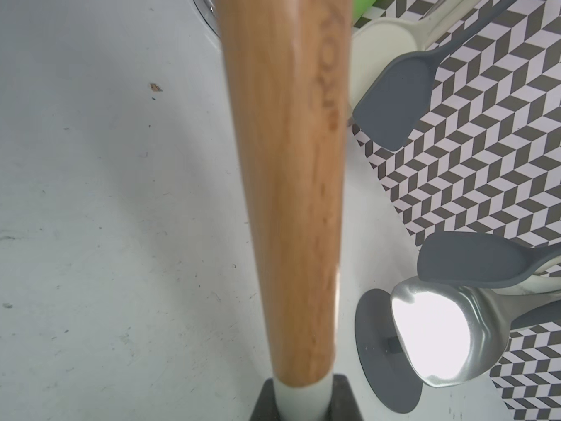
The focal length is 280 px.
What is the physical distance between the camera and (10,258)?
154 mm

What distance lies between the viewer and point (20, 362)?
0.138m

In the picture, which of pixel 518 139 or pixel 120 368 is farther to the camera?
pixel 518 139

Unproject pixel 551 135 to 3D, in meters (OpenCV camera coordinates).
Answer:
(0.389, -0.100, 0.407)

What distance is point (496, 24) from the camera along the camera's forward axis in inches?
16.42

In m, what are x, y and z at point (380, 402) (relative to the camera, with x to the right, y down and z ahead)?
(0.116, 0.209, 0.312)

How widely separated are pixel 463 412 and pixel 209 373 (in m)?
0.469

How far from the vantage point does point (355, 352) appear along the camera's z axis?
0.319 metres

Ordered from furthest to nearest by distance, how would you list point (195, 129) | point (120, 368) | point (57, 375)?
point (195, 129)
point (120, 368)
point (57, 375)

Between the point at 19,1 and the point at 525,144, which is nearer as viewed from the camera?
the point at 19,1

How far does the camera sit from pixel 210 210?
26.7 centimetres

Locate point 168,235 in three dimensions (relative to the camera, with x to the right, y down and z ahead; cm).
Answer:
(-9.1, 2.0, 22.6)

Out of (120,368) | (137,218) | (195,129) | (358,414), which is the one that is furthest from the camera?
(195,129)

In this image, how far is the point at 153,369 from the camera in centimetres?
17.7

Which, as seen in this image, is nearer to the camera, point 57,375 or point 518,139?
point 57,375

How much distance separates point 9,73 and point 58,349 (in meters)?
0.179

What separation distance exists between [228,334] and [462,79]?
492 millimetres

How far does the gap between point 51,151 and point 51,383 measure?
13.8 cm

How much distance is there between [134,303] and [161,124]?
0.162 m

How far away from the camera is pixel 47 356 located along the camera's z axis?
146mm

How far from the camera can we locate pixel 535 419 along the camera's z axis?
51.8cm

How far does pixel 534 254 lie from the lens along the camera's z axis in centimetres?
22.8

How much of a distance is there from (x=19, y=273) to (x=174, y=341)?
0.098m
